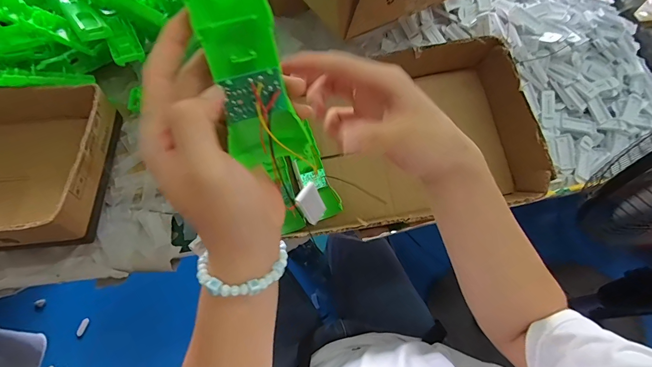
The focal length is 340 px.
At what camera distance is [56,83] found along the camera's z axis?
1.594 ft

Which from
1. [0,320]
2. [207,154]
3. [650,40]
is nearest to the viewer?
[207,154]

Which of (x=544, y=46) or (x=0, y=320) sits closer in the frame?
(x=544, y=46)

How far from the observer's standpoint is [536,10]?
511 millimetres

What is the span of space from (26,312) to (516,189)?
139.6 centimetres

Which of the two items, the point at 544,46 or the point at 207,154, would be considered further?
the point at 544,46

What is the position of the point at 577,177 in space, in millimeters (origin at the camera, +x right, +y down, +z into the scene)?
(367, -9, 491)

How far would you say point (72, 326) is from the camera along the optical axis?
3.600 ft

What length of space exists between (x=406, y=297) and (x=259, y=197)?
1.712 ft

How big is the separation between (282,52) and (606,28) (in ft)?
1.709

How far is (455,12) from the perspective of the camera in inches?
20.97

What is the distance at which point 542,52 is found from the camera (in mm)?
509

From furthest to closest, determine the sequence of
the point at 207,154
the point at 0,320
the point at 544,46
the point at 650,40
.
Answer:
the point at 0,320 > the point at 650,40 > the point at 544,46 > the point at 207,154

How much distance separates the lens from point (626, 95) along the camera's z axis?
539mm

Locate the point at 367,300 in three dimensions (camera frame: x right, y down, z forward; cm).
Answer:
(7.6, 21.4, 61.7)

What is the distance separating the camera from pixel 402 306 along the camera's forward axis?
61.8 centimetres

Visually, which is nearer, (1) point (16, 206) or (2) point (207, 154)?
(2) point (207, 154)

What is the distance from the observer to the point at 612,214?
17.62 inches

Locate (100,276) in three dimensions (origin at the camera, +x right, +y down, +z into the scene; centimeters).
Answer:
(-30.0, 12.4, 44.9)

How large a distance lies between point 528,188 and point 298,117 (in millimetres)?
367

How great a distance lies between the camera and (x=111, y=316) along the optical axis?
114.2 cm

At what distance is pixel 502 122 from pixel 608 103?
214 millimetres
